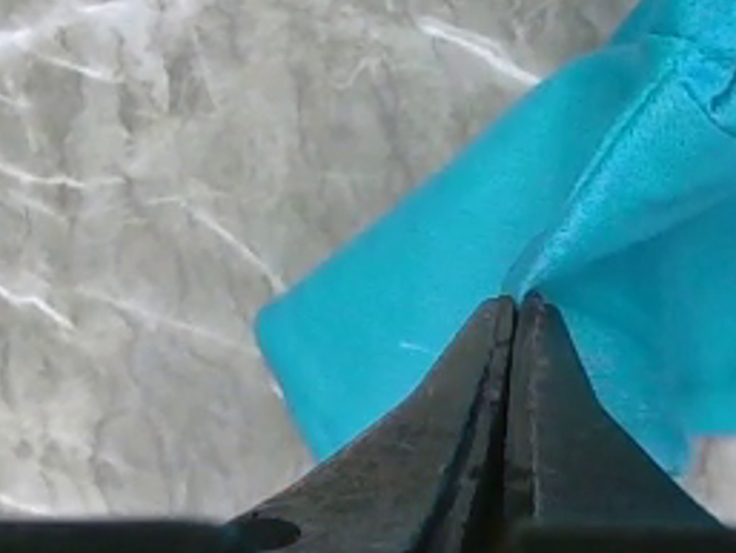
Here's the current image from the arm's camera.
At what distance from the camera does the point at (482, 531) appear (centimeters)? A rough figure will do. Reply in plain English.
=> From where the picture was taken, the point at (482, 531) is about 8 centimeters away.
Which object has the greater depth, the point at (178, 219) or the point at (476, 179)? Reply in plain English.
=> From the camera's viewpoint, the farther of the point at (178, 219) and the point at (476, 179) is the point at (178, 219).
How far away from the viewer does the point at (270, 67) sit (centimeters)? A rough figure will do. Reply in plain English.
=> The point at (270, 67) sits 23 centimeters from the camera.
What's the depth of the point at (279, 253) in this frame (centimeters)? A rough figure will do. Reply in plain English.
=> The distance between the lens and the point at (279, 253) is 24 centimeters.
Is distance camera to the point at (413, 81) smaller than 50 centimeters? Reply YES or NO.
=> YES
Is the point at (336, 308) more than 10 centimeters from where the picture was taken? Reply YES or NO.
=> YES
